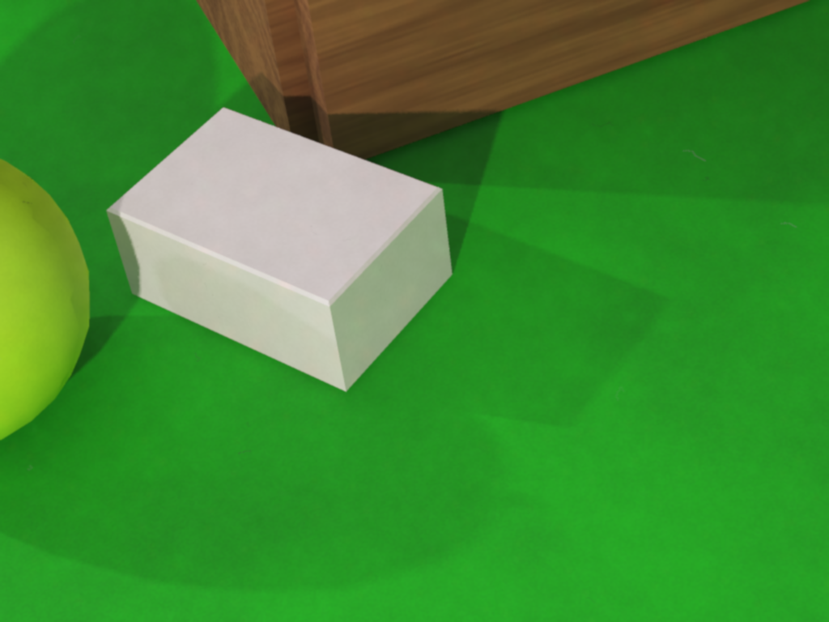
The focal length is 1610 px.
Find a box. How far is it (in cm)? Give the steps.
Position in the image: (284, 244)
Endpoints: (146, 176), (424, 304)
Size in pixels = sqrt((424 - 146)**2 + (304 - 176)**2) = 306 px
Actual size ~ 7.8 cm
Depth = focal length * actual size / size in pixels = 1610 * 7.8 / 306 = 41.0 cm
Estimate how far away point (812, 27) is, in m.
0.481
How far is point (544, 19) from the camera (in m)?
0.448
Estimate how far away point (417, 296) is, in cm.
40.8
